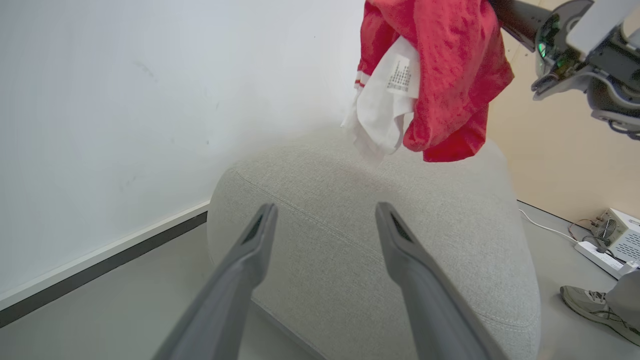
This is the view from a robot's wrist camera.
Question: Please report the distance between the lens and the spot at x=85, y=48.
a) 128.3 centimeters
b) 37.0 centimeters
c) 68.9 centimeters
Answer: b) 37.0 centimeters

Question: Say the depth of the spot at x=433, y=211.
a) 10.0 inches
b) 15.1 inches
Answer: b) 15.1 inches

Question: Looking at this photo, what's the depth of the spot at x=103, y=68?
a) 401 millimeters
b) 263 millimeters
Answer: a) 401 millimeters

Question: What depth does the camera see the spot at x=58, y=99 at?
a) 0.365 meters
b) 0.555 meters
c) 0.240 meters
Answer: a) 0.365 meters

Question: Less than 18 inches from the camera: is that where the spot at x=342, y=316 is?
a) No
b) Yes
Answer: b) Yes

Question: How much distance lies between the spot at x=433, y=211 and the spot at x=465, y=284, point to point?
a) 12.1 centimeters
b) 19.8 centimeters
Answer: a) 12.1 centimeters

